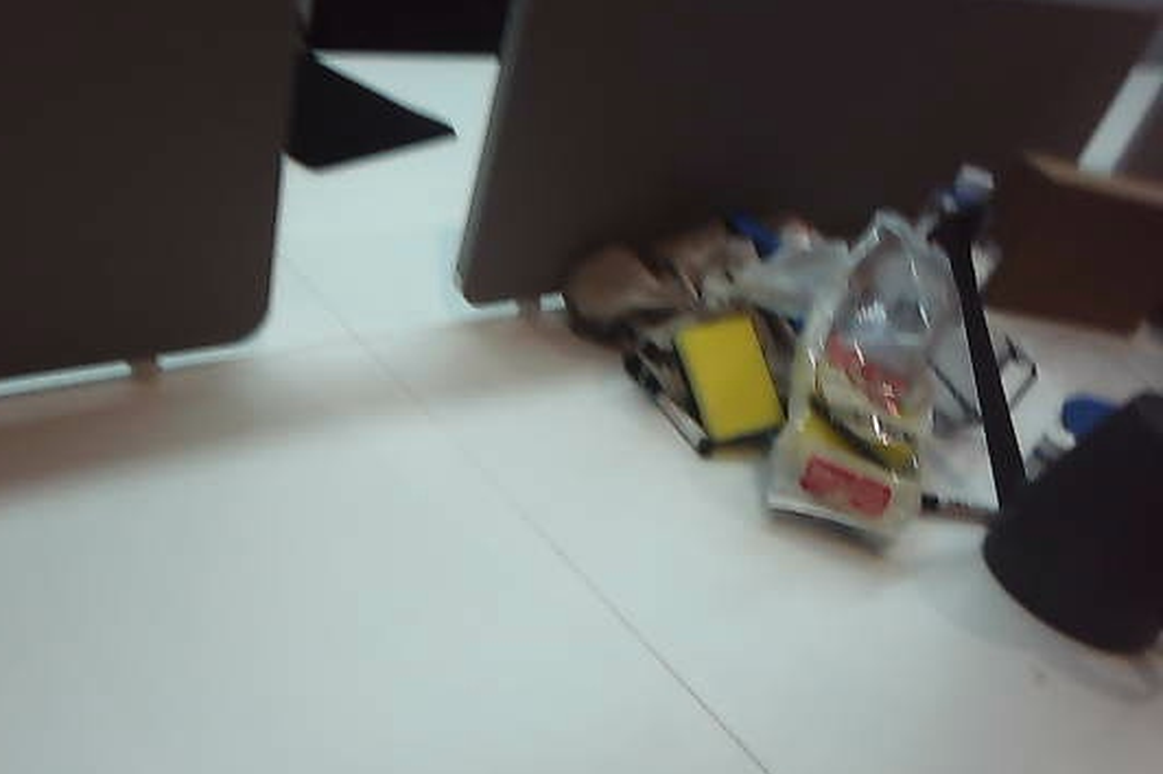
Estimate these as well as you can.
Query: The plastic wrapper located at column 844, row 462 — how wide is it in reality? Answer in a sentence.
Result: The plastic wrapper located at column 844, row 462 is roughly 125 mm across.
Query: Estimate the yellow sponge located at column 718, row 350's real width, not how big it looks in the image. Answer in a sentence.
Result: To fit around the yellow sponge located at column 718, row 350, the fingers should spread 73 mm.
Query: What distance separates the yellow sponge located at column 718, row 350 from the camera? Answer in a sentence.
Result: From where the picture was taken, the yellow sponge located at column 718, row 350 is about 903 mm away.
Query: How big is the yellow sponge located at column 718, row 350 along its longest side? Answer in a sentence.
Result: The actual length of the yellow sponge located at column 718, row 350 is close to 109 mm.
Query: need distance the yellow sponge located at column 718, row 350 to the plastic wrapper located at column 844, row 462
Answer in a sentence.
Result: The plastic wrapper located at column 844, row 462 lies at a distance from the yellow sponge located at column 718, row 350 of about 160 mm.
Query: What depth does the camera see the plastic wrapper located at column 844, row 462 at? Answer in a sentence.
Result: The photo places the plastic wrapper located at column 844, row 462 at a depth of 807 mm.
